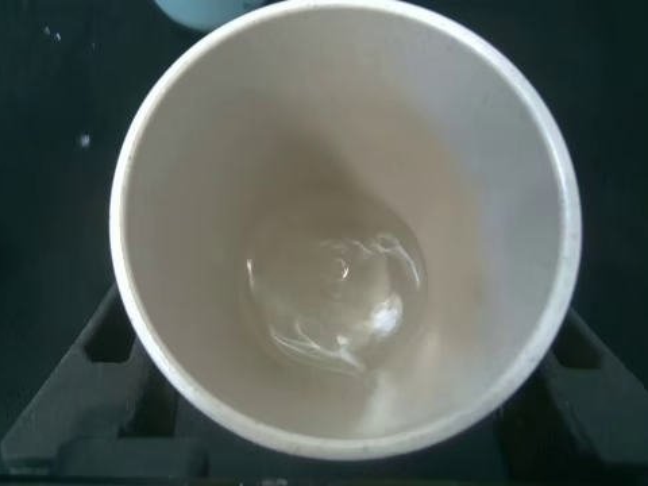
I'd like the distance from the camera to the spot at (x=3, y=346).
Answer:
0.191 m.
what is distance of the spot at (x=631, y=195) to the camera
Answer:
0.211 m.
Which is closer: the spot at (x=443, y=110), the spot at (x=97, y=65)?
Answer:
The spot at (x=443, y=110).
